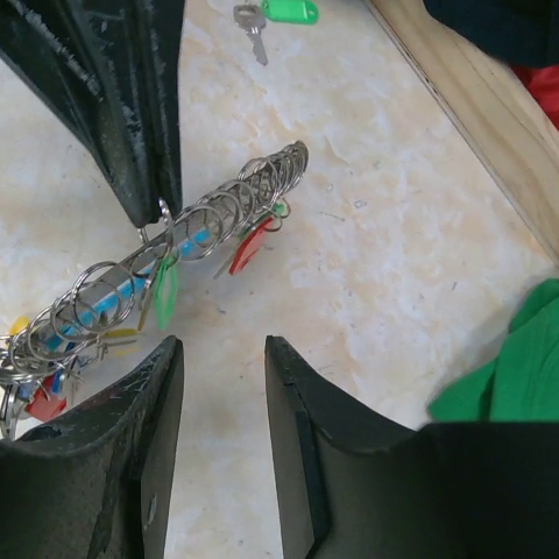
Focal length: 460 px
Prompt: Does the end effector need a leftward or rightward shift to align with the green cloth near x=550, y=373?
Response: Right

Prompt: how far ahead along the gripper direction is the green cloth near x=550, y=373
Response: 5.0 centimetres

